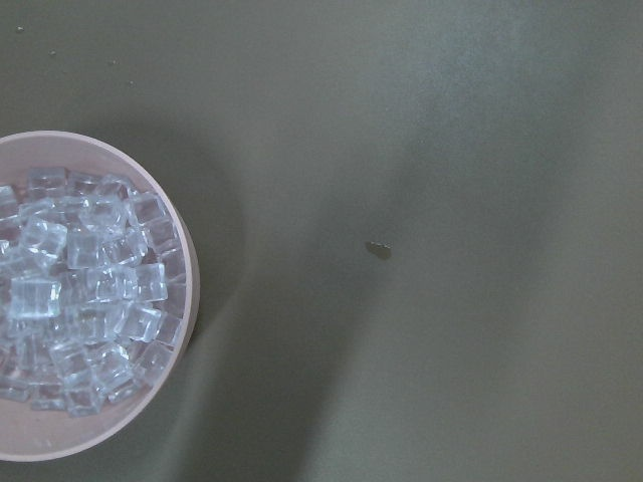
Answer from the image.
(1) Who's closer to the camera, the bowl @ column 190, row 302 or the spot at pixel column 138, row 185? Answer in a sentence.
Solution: In the depth comparison of the bowl @ column 190, row 302 and the spot at pixel column 138, row 185, the closer one is the bowl @ column 190, row 302.
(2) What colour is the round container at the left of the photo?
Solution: Pale pink
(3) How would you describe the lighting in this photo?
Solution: The lighting is fairly dim, with soft shadows falling across the surface.
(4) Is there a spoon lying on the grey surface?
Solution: No, there is no spoon on the surface.
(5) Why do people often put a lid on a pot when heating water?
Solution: A lid traps heat and steam, so the water boils faster.
